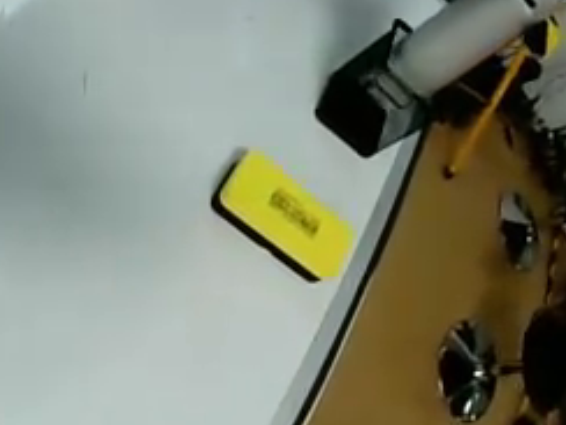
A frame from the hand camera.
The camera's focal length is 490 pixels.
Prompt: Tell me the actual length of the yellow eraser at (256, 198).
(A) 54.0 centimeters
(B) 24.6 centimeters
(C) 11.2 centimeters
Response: C

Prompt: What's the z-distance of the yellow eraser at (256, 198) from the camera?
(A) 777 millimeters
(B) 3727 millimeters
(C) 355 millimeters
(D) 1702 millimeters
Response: C

